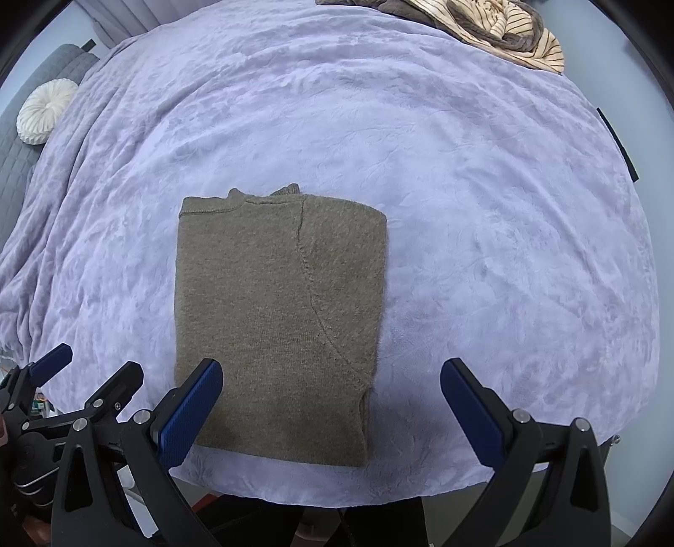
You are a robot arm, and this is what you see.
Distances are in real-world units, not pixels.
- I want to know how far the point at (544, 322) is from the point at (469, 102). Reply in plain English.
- The distance is about 325 millimetres.
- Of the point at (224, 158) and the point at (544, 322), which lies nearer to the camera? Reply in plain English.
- The point at (544, 322), it seems.
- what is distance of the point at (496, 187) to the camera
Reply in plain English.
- Its depth is about 261 millimetres.
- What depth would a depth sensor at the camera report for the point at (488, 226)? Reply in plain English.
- The camera is 253 millimetres from the point at (488, 226).
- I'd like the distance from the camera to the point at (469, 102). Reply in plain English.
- Roughly 274 millimetres from the viewpoint.
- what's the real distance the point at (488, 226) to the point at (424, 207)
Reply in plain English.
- Approximately 80 millimetres.
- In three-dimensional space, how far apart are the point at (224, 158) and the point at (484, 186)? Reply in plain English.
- roughly 361 millimetres
